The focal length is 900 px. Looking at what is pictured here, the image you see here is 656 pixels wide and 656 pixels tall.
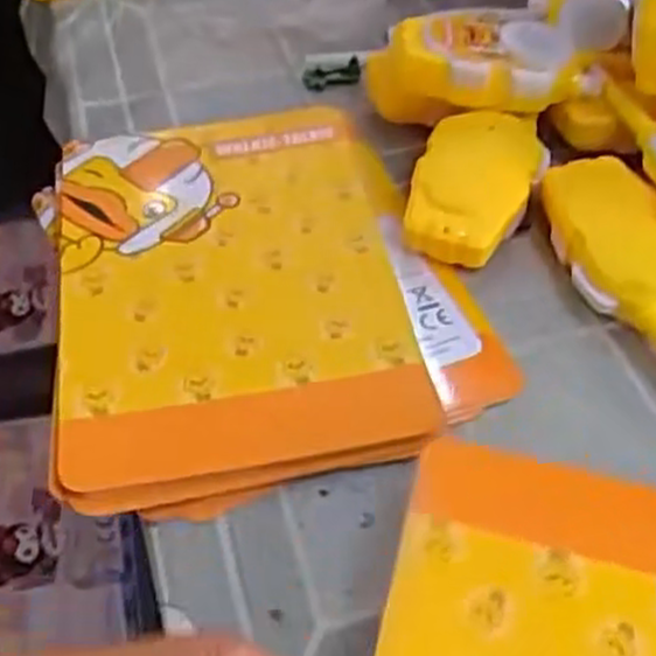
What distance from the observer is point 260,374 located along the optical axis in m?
0.434

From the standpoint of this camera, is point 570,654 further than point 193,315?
No

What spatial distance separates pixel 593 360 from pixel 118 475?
0.231 metres

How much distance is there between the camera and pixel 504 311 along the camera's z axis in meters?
0.473

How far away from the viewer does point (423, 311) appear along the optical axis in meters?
0.467

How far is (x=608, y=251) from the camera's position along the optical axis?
45.0 cm

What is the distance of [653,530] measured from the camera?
35.2cm

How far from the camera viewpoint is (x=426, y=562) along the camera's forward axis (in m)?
0.342

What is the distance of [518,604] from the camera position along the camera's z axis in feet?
1.096

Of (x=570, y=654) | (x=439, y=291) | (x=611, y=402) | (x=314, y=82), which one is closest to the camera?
(x=570, y=654)

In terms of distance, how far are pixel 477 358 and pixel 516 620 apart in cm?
15.0

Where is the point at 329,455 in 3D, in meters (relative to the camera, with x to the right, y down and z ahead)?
(0.001, 0.056, 0.407)

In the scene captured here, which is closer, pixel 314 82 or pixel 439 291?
pixel 439 291

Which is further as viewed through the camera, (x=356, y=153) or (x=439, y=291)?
(x=356, y=153)

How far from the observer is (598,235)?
0.457 m

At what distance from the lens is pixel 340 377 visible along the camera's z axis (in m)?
0.431

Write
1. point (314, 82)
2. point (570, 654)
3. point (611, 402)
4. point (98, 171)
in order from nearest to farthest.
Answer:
point (570, 654) → point (611, 402) → point (98, 171) → point (314, 82)

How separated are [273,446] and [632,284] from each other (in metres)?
0.190

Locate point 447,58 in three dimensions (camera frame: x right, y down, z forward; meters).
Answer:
(0.068, -0.153, 0.502)

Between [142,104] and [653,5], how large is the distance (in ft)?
1.040

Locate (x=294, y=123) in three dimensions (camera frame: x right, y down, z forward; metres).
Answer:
(-0.021, -0.128, 0.557)

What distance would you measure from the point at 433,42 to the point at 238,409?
0.243 metres

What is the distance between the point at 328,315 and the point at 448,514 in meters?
0.134
